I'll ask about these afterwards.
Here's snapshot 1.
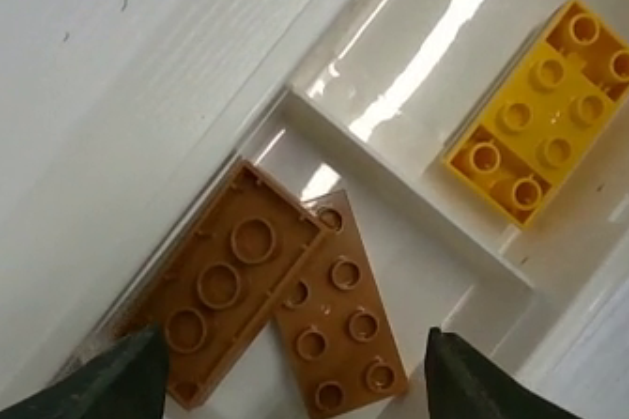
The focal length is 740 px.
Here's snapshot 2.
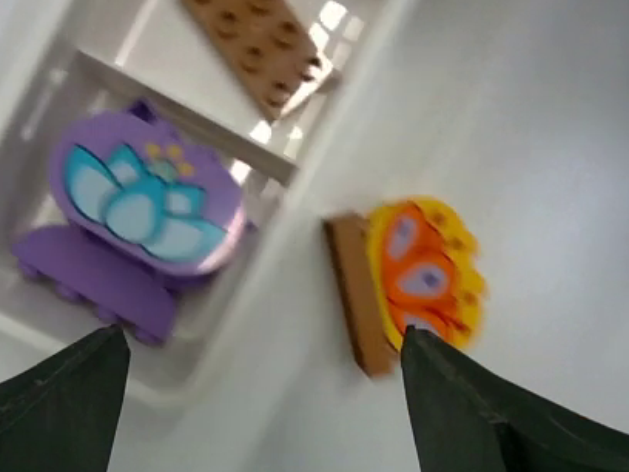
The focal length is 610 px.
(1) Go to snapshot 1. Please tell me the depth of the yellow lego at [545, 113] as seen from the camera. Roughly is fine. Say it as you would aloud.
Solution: Two hundred thirteen millimetres
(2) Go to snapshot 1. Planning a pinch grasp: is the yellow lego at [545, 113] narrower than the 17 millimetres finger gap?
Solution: No
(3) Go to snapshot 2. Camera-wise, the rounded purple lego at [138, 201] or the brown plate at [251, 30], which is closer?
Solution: The rounded purple lego
